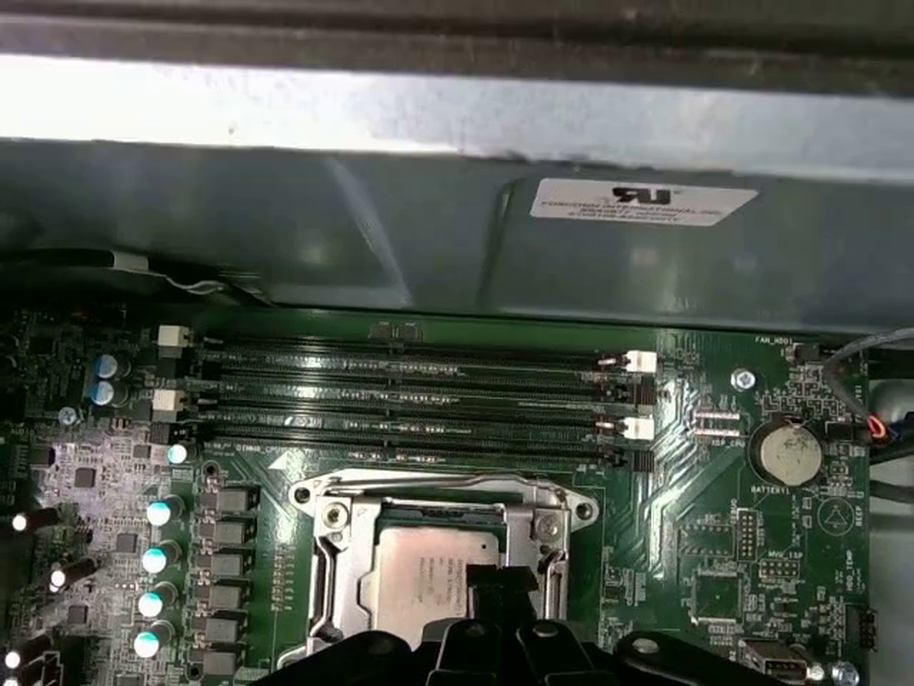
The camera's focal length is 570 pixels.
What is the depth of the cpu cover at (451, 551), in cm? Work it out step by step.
Real size ~ 8.3 cm
Endpoints: (314, 562), (570, 543)
Size in the image = sqrt((570 - 314)**2 + (562 - 543)**2) = 257 px
Distance from the camera = focal length * real size / size in the image = 570 * 8.3 / 257 = 18.4 cm
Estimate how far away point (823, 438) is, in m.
0.190
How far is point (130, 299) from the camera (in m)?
0.196
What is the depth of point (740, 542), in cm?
18.7
